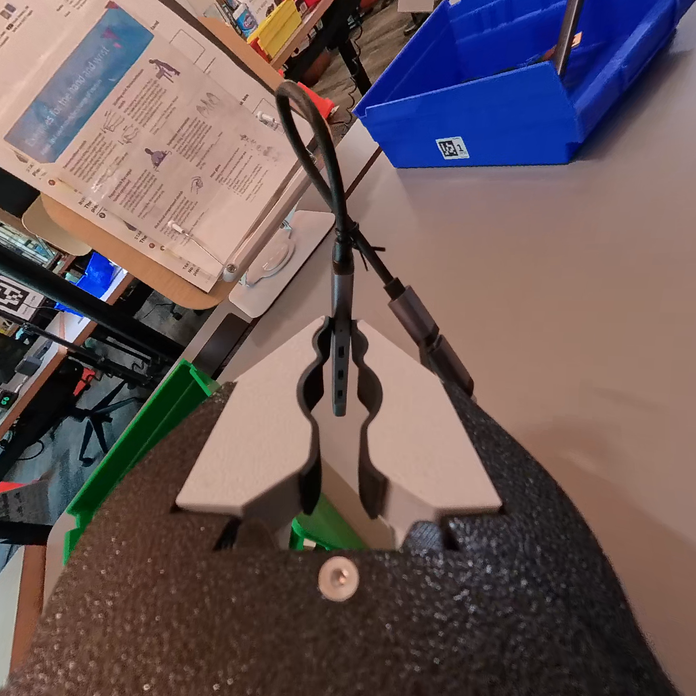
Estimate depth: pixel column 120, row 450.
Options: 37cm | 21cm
37cm
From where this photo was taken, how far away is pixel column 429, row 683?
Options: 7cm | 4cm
4cm
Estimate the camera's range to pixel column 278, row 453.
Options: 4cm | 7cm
7cm
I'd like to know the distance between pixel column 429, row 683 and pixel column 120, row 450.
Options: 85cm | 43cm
43cm
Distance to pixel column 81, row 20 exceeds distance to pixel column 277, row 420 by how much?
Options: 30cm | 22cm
30cm
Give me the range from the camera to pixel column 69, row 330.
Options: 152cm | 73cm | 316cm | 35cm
152cm
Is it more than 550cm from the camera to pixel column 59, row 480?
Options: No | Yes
No
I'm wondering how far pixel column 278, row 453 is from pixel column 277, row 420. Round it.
1cm.
